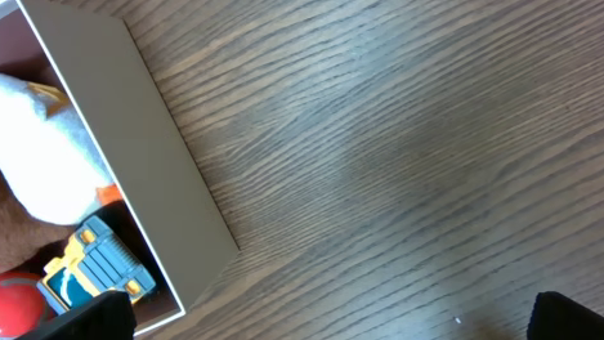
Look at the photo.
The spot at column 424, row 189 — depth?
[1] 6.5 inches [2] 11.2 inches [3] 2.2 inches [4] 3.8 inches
[2]

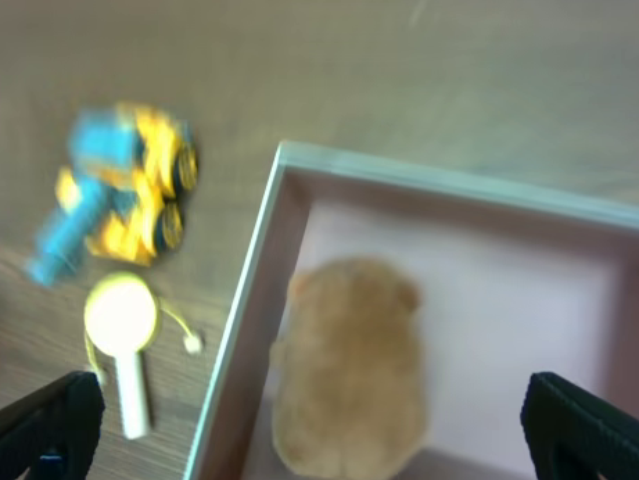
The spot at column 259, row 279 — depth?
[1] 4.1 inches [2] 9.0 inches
[2]

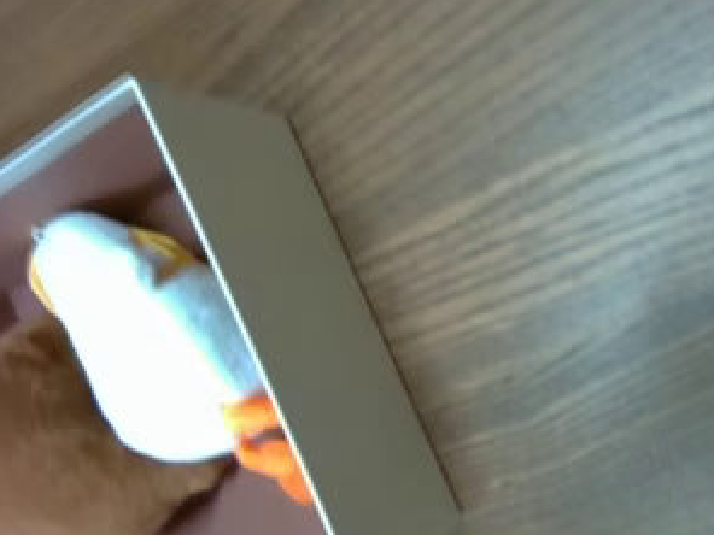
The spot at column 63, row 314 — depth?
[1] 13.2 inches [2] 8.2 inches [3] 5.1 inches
[1]

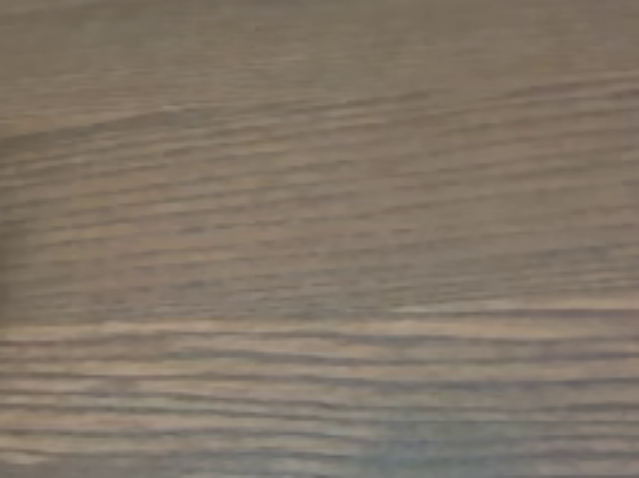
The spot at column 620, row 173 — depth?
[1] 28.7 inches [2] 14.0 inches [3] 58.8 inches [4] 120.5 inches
[2]

